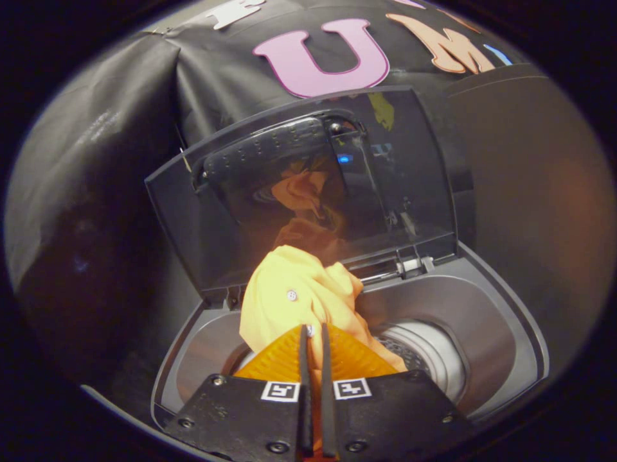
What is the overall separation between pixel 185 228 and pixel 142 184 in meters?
0.192

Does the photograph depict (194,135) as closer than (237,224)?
No

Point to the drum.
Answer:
[431, 350]

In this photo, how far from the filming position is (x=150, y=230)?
33.1 cm

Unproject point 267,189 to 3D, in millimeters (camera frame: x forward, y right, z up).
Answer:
(227, -46, 53)

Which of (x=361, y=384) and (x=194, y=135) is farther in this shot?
(x=194, y=135)

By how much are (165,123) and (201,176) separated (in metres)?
0.331

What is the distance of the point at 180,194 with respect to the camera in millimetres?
237

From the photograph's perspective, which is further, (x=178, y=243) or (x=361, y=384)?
(x=178, y=243)

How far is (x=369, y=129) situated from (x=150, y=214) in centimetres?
41.1

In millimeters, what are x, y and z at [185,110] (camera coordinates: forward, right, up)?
(393, -327, 366)

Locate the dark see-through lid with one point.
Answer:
(306, 186)

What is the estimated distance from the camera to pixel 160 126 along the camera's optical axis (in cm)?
33.3

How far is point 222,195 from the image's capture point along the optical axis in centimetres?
23.2

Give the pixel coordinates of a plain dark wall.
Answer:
(537, 192)

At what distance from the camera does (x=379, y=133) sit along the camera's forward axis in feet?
0.638

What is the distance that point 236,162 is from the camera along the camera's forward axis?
0.211 meters

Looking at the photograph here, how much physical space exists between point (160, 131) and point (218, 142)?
0.308 metres

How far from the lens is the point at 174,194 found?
0.238 m

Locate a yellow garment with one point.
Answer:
(299, 298)

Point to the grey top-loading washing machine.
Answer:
(479, 321)

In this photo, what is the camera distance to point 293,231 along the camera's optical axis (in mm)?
251
